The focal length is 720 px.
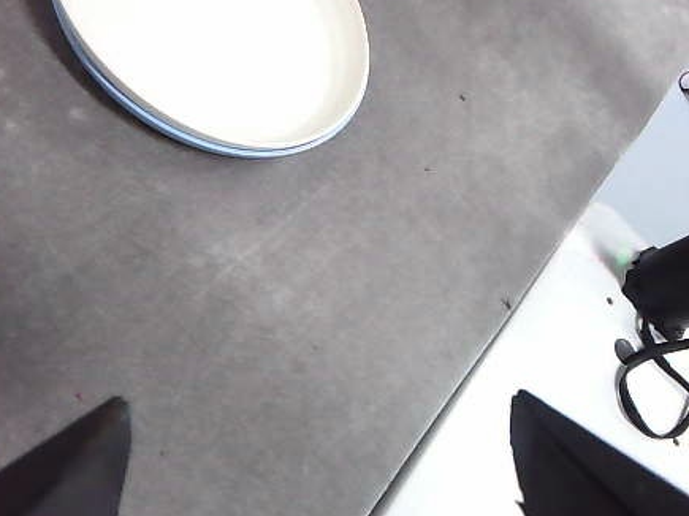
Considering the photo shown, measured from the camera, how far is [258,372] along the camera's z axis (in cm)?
38.0

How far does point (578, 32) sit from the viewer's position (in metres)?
0.653

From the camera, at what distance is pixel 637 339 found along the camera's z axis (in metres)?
0.529

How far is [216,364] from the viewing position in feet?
1.213

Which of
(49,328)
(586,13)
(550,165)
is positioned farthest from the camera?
(586,13)

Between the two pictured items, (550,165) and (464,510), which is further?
(550,165)

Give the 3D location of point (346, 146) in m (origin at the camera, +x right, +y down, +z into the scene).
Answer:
(0.001, -0.073, 0.468)

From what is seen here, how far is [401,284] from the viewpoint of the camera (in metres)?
0.450

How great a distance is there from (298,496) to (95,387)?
0.115 meters

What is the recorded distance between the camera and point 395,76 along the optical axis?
51.5cm

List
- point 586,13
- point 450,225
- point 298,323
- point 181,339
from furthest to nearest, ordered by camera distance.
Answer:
point 586,13 > point 450,225 > point 298,323 > point 181,339

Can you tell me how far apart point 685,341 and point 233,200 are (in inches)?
12.57

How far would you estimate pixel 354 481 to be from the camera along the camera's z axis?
385 mm

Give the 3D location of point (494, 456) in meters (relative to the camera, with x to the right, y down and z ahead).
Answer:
(0.089, 0.118, 0.435)

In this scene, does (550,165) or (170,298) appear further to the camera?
(550,165)

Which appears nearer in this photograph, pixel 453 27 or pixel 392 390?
pixel 392 390

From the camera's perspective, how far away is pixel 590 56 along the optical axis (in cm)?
64.7

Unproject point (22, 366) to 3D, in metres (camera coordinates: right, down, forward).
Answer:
(-0.145, 0.049, 0.323)

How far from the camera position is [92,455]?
10.3cm

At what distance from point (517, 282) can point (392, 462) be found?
16.6cm

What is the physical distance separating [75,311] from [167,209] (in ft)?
0.248

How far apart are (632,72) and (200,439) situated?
0.533 metres

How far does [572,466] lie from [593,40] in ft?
2.092
